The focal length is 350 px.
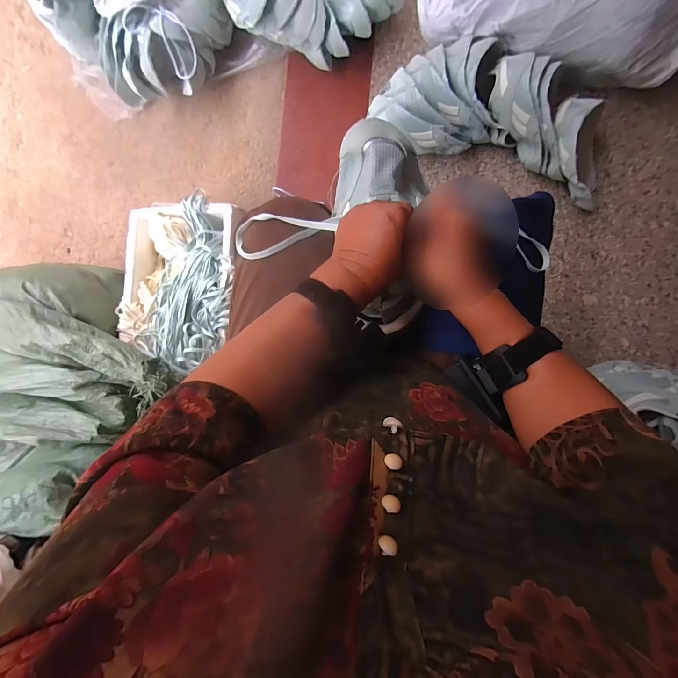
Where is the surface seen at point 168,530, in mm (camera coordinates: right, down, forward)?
(-82, 92, 168)

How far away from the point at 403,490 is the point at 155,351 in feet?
2.24

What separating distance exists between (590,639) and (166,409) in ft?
0.88

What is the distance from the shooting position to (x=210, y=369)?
282mm

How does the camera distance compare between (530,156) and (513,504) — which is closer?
(513,504)

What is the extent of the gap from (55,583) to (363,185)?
0.42 m

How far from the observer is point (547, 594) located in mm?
166

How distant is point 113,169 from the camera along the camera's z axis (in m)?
1.03

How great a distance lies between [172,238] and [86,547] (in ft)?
2.33

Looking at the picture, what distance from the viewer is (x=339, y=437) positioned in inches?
9.17

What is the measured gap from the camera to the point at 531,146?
0.76m

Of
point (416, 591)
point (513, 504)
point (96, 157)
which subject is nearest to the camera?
point (416, 591)

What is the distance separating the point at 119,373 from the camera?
2.222ft

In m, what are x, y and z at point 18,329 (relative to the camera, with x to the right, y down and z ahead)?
(-0.592, -0.018, 0.644)

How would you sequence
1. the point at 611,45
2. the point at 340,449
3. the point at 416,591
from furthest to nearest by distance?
the point at 611,45 > the point at 340,449 > the point at 416,591

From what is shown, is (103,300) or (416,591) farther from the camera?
(103,300)

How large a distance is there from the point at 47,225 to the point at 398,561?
4.406ft

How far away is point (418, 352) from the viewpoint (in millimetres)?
404

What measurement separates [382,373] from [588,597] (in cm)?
22.3

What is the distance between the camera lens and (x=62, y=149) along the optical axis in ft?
3.49

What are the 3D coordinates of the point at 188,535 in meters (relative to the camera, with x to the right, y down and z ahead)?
(-0.073, 0.095, 0.168)

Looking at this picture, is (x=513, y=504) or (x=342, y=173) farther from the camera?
(x=342, y=173)

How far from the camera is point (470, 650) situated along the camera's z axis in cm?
15.3
